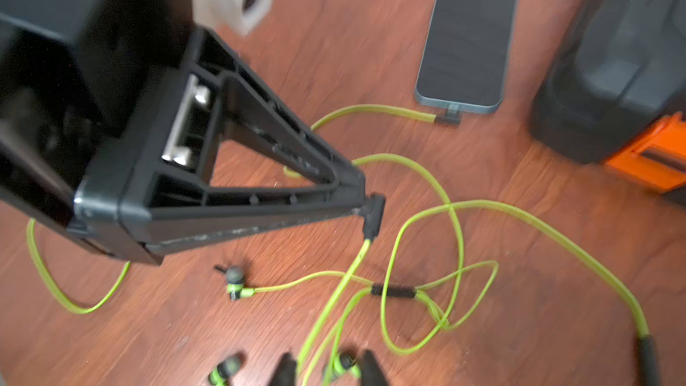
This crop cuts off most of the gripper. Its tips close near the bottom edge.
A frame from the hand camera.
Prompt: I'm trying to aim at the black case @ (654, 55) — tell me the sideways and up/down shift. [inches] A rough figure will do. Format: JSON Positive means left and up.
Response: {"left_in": -7, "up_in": 3}

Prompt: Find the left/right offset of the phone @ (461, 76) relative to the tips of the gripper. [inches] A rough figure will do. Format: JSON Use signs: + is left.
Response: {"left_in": -4}

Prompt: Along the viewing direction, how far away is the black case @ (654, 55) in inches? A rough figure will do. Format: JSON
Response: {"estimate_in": 6}

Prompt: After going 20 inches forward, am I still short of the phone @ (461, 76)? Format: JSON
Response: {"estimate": false}

